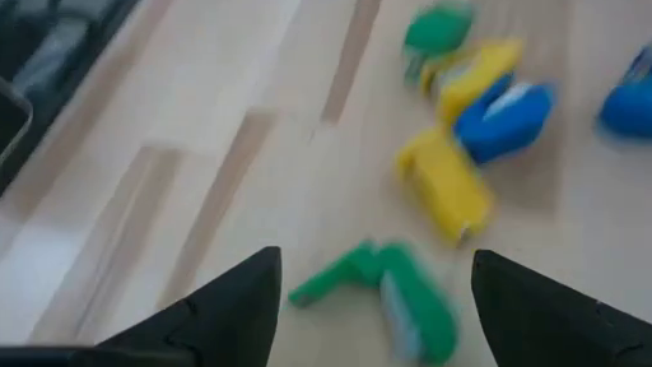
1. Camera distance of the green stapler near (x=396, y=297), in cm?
About 12.7 centimeters from the camera.
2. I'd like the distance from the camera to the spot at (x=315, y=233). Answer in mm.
That's 158 millimeters.
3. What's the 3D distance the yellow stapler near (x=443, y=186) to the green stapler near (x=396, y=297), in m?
Straight line: 0.040 meters.
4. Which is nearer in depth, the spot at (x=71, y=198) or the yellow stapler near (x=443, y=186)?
Going with the yellow stapler near (x=443, y=186).
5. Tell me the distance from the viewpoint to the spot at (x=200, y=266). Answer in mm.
The spot at (x=200, y=266) sits about 159 millimeters away.
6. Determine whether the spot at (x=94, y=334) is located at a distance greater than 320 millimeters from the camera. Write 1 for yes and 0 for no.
0
